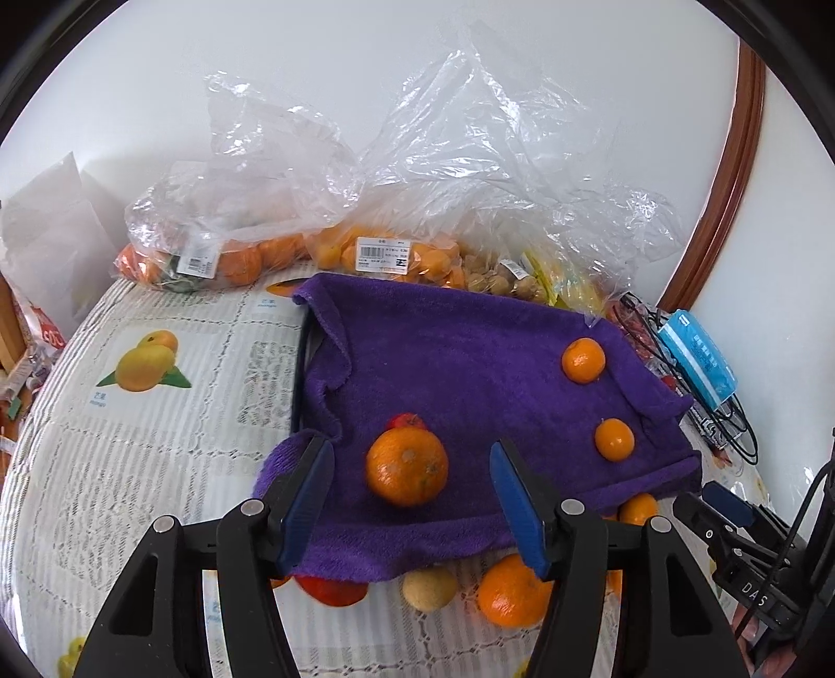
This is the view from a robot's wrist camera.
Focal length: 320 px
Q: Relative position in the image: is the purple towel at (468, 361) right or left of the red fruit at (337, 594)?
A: Right
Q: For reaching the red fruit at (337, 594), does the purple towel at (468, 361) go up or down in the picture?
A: Down
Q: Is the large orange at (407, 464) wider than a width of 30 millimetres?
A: Yes
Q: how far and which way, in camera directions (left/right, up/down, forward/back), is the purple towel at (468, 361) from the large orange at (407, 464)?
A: 49 millimetres right, 48 millimetres up, 122 millimetres forward
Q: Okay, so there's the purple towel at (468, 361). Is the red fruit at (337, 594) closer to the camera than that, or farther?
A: Closer
